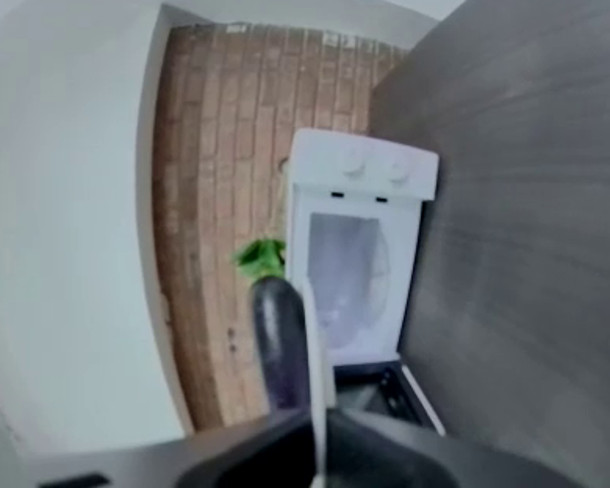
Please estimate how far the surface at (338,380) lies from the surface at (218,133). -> Roughly 746mm.
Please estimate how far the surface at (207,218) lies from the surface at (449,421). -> Roughly 793mm.
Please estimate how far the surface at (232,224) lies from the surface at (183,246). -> Roughly 175mm.
